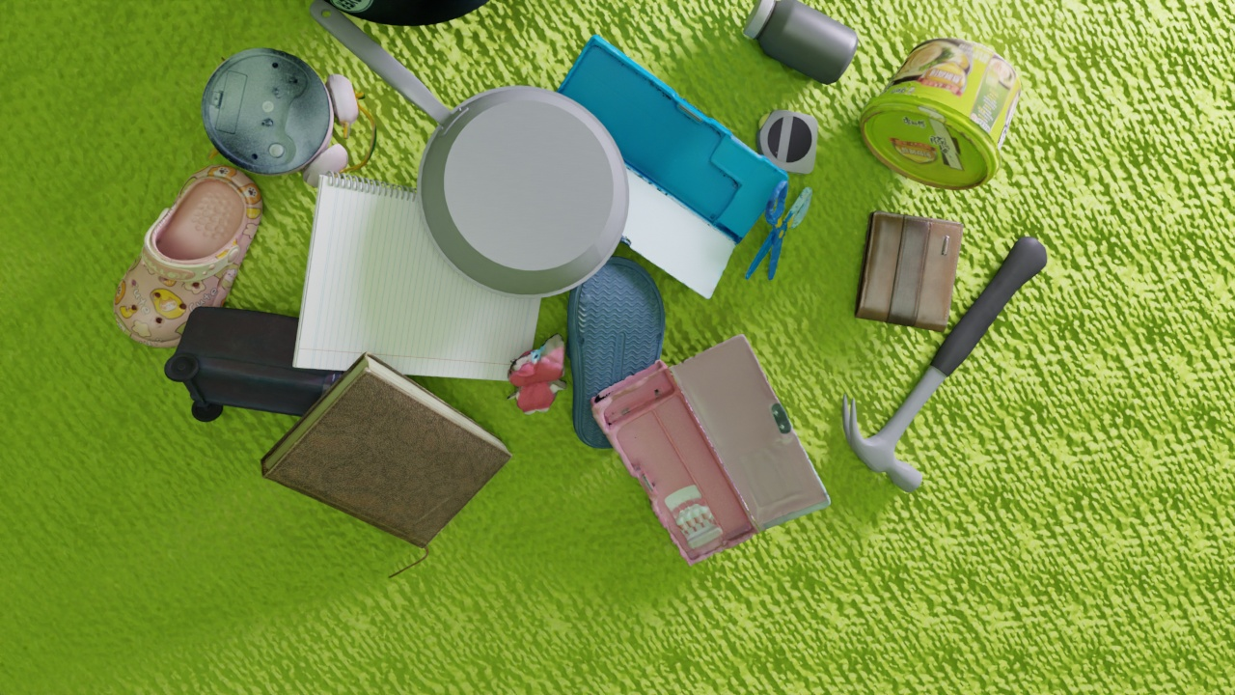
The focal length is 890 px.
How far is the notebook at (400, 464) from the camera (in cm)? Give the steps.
Edge pixels: (308, 409), (459, 511)
Actual span across the line of sight ≈ 18.0 cm
Apparent span = √((459 - 308)² + (511 - 409)²) = 182 px
Depth = focal length × actual span / apparent span = 890 × 18.0 / 182 = 88.0 cm
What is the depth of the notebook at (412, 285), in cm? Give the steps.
Edge pixels: (301, 300), (541, 300)
Actual span across the line of sight ≈ 23.4 cm
Apparent span = 541 - 301 = 240 px
Depth = focal length × actual span / apparent span = 890 × 23.4 / 240 = 86.8 cm
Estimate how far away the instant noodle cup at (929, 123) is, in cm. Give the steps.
Edge pixels: (861, 113), (1013, 113)
Actual span across the line of sight ≈ 15.3 cm
Apparent span = 1013 - 861 = 152 px
Depth = focal length × actual span / apparent span = 890 × 15.3 / 152 = 89.6 cm
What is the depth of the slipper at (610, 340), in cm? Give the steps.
Edge pixels: (615, 255), (608, 448)
Actual span across the line of sight ≈ 20.2 cm
Apparent span = √((615 - 608)² + (448 - 255)²) = 193 px
Depth = focal length × actual span / apparent span = 890 × 20.2 / 193 = 93.2 cm
